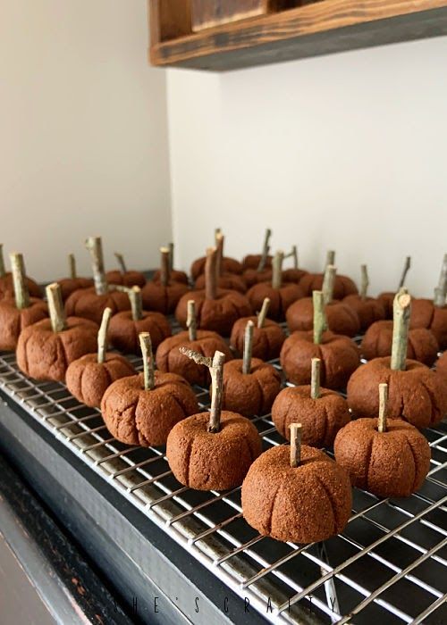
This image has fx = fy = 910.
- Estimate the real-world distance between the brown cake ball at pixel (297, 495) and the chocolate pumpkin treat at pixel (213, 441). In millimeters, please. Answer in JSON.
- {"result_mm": 52}
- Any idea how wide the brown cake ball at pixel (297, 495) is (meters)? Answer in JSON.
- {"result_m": 0.04}
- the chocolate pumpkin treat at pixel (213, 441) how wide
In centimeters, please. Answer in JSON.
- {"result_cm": 4}
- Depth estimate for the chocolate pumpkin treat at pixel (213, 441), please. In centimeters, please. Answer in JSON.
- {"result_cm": 39}
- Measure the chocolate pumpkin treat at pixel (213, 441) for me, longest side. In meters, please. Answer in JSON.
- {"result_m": 0.06}
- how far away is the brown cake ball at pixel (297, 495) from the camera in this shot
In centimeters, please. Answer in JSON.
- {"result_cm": 35}
